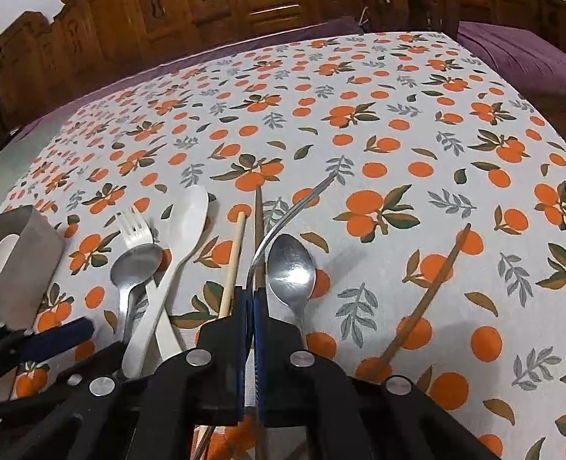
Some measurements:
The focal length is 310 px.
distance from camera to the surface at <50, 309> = 0.209 m
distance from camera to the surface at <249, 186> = 0.256 m
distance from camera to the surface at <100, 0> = 0.914 m
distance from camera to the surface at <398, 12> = 0.490 m
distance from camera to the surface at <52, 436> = 0.041 m
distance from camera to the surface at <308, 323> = 0.170 m
